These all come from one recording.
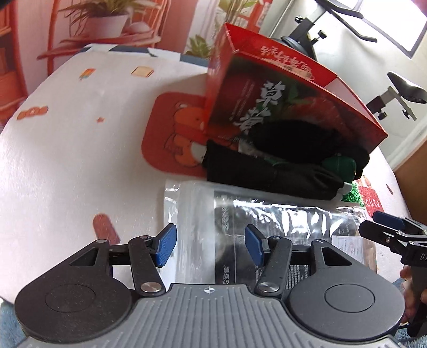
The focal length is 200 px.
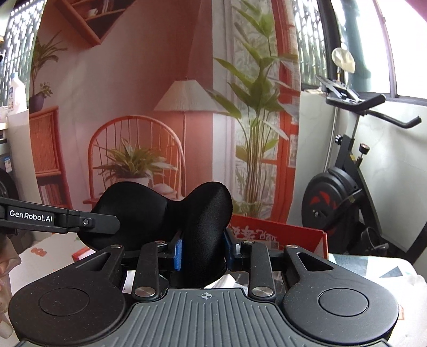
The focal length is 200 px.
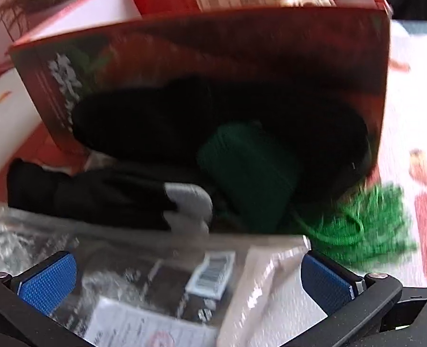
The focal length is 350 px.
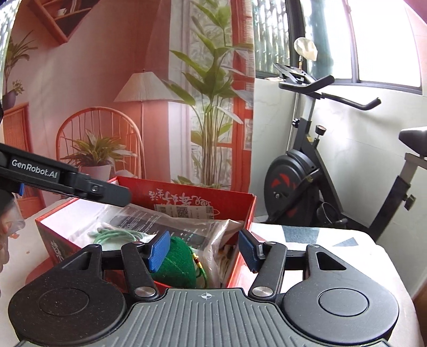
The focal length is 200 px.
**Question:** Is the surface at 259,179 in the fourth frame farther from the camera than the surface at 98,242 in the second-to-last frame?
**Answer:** yes

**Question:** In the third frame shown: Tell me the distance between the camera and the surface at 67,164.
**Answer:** about 0.354 m

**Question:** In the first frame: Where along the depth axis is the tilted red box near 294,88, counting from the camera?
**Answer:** about 0.198 m

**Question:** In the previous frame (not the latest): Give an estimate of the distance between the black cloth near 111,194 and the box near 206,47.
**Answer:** about 0.119 m

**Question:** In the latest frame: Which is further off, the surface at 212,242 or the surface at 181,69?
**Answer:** the surface at 181,69

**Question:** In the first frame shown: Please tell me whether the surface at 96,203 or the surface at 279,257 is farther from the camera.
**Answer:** the surface at 96,203

